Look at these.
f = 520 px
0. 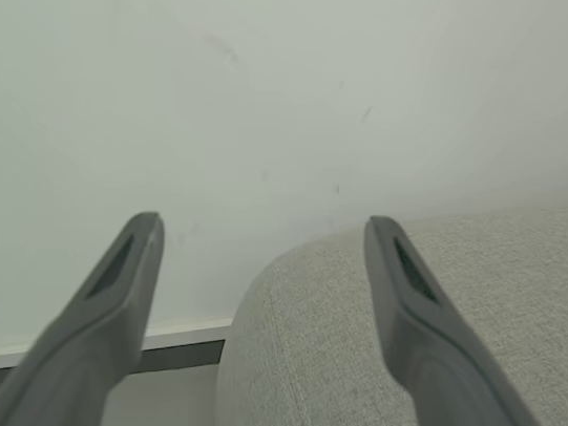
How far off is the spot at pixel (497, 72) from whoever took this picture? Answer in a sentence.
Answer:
Along the camera's viewing axis, the spot at pixel (497, 72) is 23.6 inches out.
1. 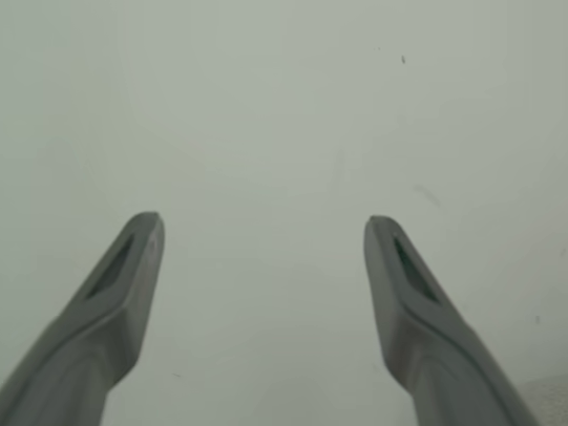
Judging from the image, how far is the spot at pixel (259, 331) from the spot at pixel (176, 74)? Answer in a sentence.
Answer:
The straight-line distance between the spot at pixel (259, 331) and the spot at pixel (176, 74) is 13.9 inches.
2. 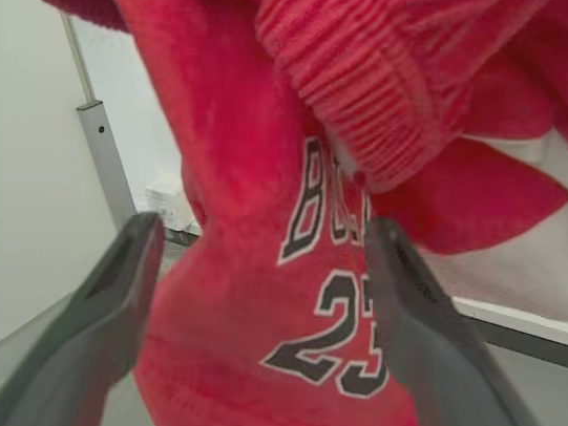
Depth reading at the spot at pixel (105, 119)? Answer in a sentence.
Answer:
The spot at pixel (105, 119) appears at a camera distance of 33.4 inches.
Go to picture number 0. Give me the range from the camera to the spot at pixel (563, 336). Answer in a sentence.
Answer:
The camera sees the spot at pixel (563, 336) at a depth of 10.4 inches.
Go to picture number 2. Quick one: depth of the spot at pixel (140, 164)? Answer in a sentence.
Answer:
The distance between the lens and the spot at pixel (140, 164) is 35.3 inches.
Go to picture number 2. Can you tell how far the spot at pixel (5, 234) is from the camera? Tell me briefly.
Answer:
The spot at pixel (5, 234) sits 29.3 inches from the camera.
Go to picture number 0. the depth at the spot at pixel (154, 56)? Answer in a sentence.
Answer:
Measured from the camera, the spot at pixel (154, 56) is 20.4 inches away.
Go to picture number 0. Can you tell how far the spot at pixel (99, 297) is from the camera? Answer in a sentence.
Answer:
The spot at pixel (99, 297) is at a depth of 3.3 inches.
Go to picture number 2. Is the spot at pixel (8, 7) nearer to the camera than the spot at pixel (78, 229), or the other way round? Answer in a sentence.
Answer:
The spot at pixel (78, 229) and the spot at pixel (8, 7) differ in depth, and the closer of them is the spot at pixel (8, 7).
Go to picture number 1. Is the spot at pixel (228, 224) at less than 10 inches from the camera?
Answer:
no
